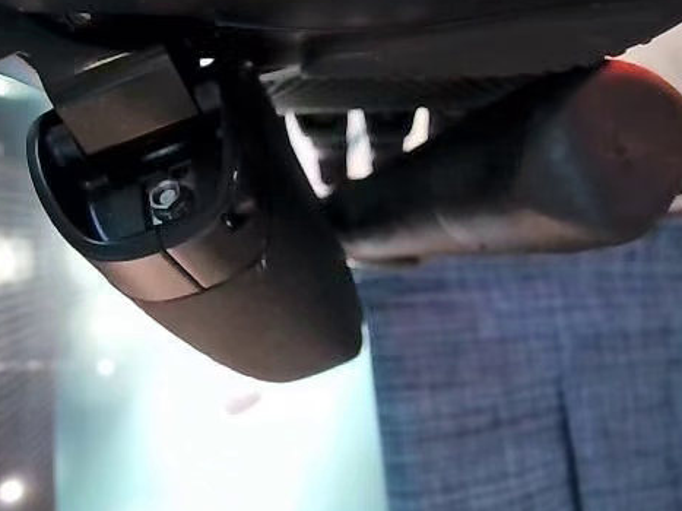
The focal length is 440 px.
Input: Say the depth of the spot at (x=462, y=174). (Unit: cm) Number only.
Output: 7.7
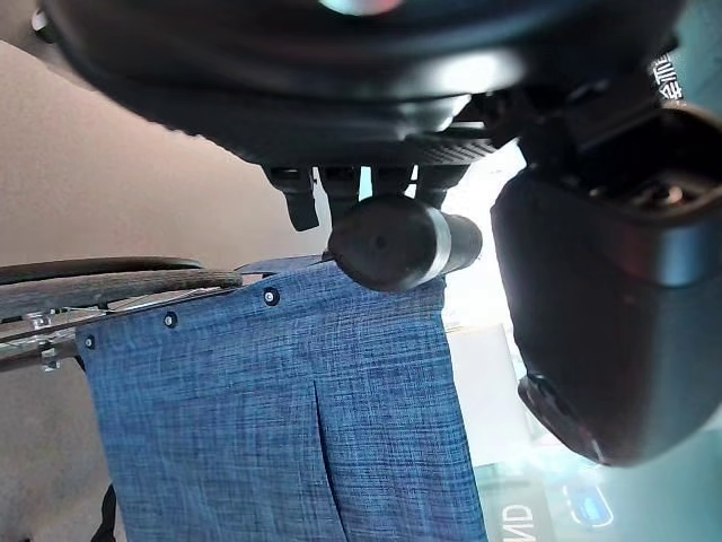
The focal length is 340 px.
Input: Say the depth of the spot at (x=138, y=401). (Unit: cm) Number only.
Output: 36.3
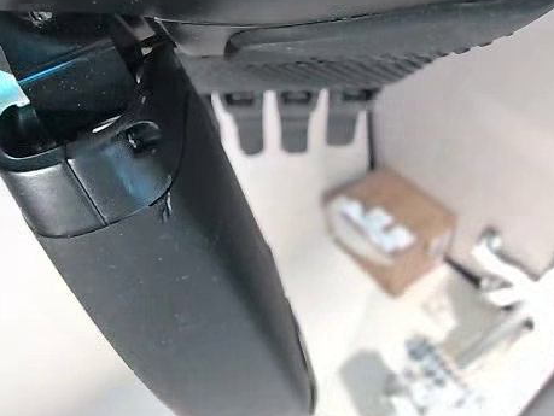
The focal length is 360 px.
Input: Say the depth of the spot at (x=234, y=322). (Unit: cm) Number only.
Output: 8.5
